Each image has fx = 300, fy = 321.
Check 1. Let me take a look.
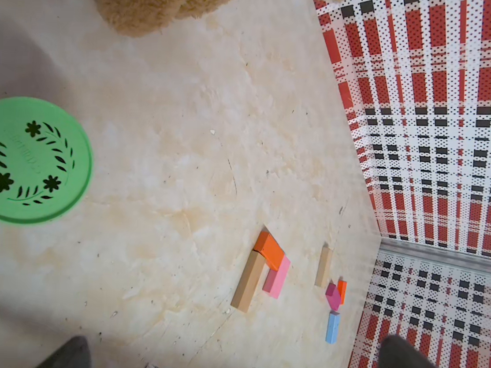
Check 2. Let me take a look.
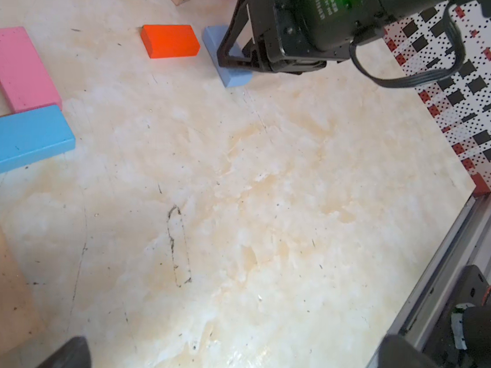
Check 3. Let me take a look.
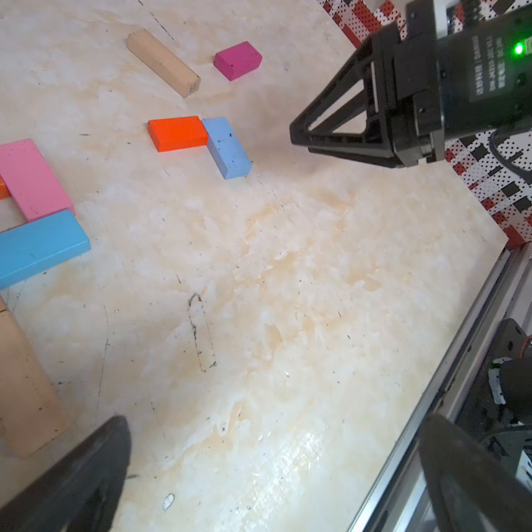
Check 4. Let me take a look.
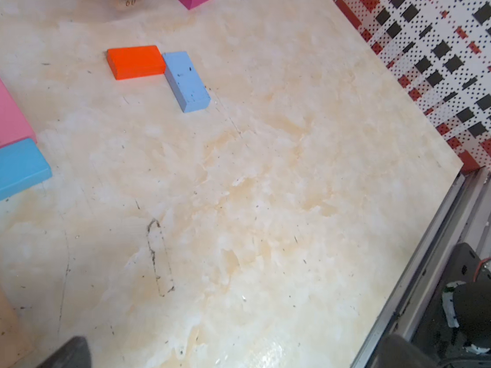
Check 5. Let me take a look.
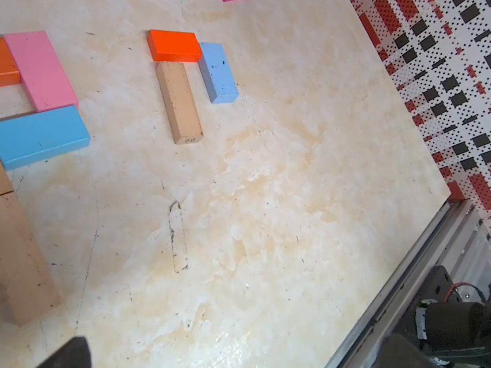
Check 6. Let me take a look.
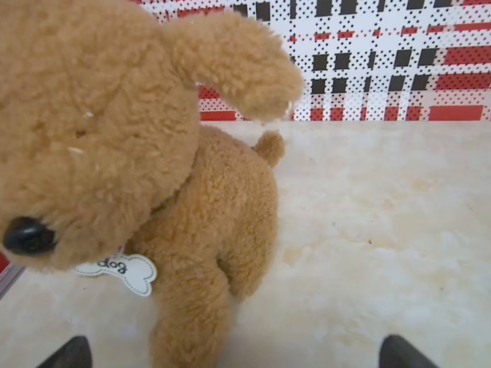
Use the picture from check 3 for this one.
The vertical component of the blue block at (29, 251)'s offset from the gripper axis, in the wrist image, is 7 mm up.
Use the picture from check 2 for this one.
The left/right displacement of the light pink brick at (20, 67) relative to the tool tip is 145 mm left.
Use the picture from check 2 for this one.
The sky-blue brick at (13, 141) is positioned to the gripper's left.
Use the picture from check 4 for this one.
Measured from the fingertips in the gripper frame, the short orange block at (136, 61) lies 94 mm left, 58 mm up and 245 mm forward.
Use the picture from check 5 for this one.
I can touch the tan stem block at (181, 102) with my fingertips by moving 49 mm left, 26 mm up and 221 mm forward.
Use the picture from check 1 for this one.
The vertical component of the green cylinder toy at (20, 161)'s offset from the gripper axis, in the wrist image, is 25 mm up.
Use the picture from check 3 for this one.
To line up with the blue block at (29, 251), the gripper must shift left.
